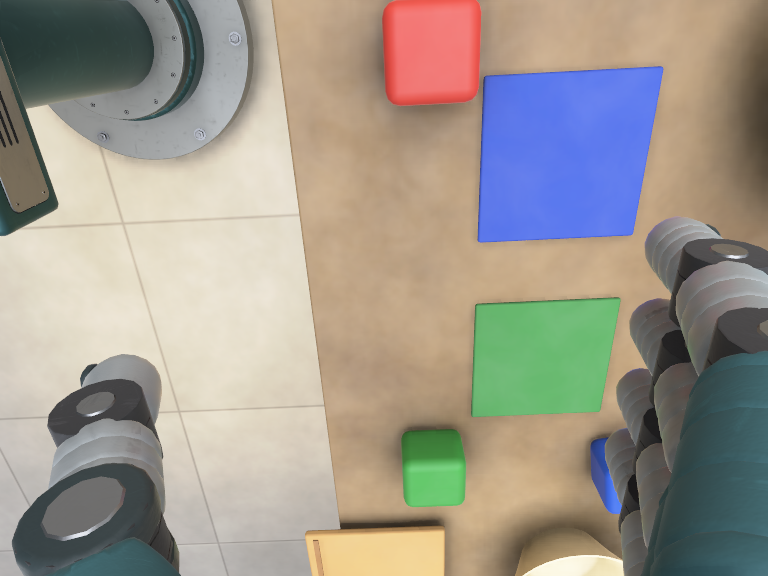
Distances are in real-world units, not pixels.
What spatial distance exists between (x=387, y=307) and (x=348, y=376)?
7.2cm

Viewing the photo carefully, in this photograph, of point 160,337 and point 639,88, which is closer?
point 639,88

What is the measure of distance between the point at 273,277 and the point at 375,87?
1.042 m

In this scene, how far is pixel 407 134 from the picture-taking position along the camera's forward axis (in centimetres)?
32.2

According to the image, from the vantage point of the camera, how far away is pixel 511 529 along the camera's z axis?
492mm

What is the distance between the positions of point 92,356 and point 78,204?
0.454 metres

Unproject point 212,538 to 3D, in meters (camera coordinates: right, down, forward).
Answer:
(-0.609, 0.889, 1.763)

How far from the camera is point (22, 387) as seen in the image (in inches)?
57.60

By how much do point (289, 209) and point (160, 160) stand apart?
0.317 meters

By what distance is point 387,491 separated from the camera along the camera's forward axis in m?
0.468

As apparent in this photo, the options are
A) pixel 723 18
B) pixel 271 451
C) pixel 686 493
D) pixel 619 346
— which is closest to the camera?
pixel 686 493

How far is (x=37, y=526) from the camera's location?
0.087 meters

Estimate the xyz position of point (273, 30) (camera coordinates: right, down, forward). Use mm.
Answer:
(-233, -544, 1049)

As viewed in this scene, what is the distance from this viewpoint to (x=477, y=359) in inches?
15.66

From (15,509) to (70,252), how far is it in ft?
3.435

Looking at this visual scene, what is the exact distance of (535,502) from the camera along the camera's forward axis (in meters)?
0.475

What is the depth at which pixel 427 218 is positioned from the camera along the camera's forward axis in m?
0.348

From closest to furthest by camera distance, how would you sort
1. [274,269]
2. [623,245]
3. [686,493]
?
[686,493] → [623,245] → [274,269]

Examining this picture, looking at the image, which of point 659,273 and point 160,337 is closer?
point 659,273

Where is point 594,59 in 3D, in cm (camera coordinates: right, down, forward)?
(12.8, -13.9, 30.3)

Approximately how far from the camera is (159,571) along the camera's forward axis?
0.081 metres

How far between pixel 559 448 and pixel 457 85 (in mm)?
330
